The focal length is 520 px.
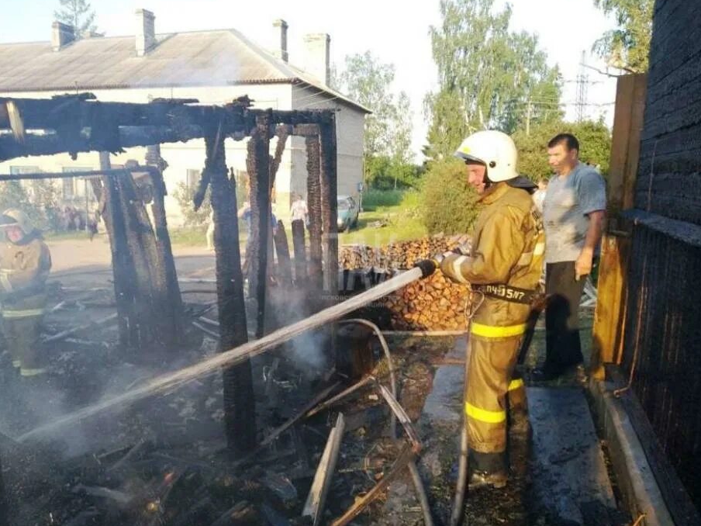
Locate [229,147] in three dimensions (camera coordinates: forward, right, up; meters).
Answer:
(23.14, -5.45, 5.21)

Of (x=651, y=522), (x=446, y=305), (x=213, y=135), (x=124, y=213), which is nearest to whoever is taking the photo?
(x=651, y=522)

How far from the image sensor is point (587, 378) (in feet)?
16.5

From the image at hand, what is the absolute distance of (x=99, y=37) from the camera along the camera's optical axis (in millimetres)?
30353

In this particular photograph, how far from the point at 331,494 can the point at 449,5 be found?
3783 cm

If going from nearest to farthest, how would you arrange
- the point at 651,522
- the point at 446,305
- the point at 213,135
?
the point at 651,522 < the point at 213,135 < the point at 446,305

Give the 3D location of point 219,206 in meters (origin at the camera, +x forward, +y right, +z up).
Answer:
(3.86, -0.98, 0.42)

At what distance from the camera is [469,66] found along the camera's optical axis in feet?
117

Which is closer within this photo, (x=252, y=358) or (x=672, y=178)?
(x=672, y=178)

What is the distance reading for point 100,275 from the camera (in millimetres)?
12627

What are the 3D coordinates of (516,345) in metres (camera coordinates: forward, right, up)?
(3.64, 1.17, -0.58)

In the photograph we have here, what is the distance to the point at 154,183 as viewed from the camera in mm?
6366

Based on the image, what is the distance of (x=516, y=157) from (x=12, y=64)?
33.8 m

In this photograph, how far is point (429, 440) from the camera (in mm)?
4271

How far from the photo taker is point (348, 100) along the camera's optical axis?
29255mm

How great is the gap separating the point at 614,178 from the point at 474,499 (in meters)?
3.02

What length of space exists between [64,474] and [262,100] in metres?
22.0

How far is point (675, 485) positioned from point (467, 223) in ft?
46.4

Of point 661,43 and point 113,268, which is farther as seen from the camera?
point 113,268

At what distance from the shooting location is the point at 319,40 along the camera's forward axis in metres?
29.2

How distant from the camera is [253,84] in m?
23.3

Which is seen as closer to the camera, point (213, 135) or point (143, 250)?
point (213, 135)

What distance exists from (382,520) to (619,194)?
3384 mm
